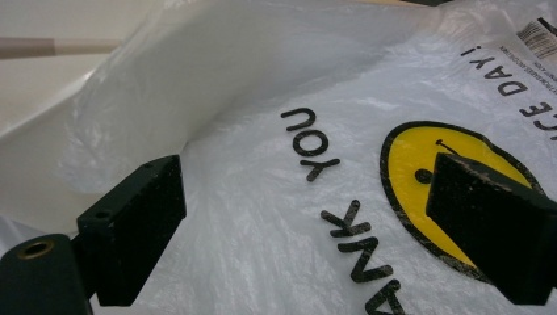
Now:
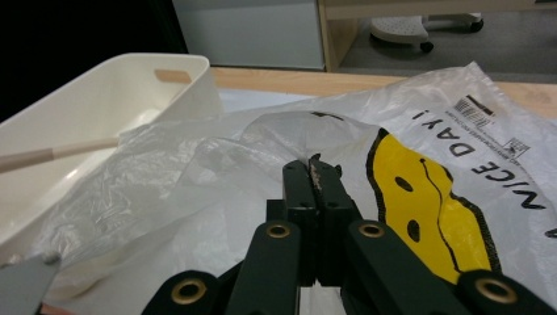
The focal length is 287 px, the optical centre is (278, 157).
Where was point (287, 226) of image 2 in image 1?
on the gripper
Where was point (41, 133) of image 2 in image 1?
[54, 35]
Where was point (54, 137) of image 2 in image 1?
[70, 44]
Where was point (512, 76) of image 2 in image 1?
out of view
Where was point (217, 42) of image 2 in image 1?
out of view
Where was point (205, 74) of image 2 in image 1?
out of view
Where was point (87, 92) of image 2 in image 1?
out of view
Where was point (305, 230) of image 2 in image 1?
on the gripper
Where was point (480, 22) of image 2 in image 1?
out of view
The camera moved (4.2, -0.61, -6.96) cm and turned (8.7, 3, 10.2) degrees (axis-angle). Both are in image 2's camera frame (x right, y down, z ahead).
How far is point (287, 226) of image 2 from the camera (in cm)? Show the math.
Match in image 1: it moves with the camera, so can't triangulate
Depth ≈ 6.9 cm
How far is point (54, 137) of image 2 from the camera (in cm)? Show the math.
Match in image 1: (70, 44)
Lens distortion: small
Without the rotation = (70, 44) rotated by (-8.7, -3, -10.2) degrees = (42, 127)
Shift in x = 42 − 54 = -12 px
Pixels from centre = 42 − 278 = -236 px
Depth = (focal length × move right − pixels from centre × move ahead) / shift = (287 × 4.2 − (-236) × (-6.96)) / (-12) = (1205.4 − 1642.56) / (-12) = -437.16 / (-12) = 36.4 cm
